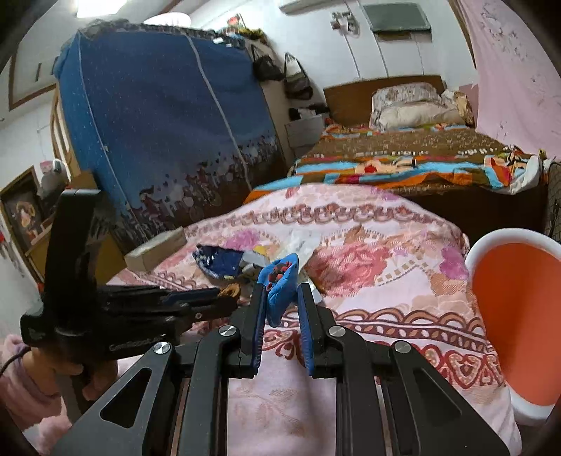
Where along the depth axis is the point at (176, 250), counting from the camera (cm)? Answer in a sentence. The range from the camera to the point at (176, 250) is 40.9 centimeters.
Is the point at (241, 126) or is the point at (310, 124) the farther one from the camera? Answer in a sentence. Out of the point at (241, 126) and the point at (310, 124), the one further from the camera is the point at (310, 124).
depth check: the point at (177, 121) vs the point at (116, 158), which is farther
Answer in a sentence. Measured from the camera, the farther of the point at (177, 121) and the point at (116, 158) is the point at (177, 121).
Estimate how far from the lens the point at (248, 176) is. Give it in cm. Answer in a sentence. The depth of the point at (248, 176) is 142.7 centimeters.
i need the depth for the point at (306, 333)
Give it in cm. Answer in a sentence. The picture puts the point at (306, 333) at a depth of 8.4 centimeters.
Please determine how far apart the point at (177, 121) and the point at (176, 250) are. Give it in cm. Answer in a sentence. The point at (176, 250) lies at a distance from the point at (177, 121) of about 85.0 centimeters.
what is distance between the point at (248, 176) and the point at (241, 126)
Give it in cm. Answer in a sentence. The point at (241, 126) lies at a distance from the point at (248, 176) of about 37.1 centimeters.
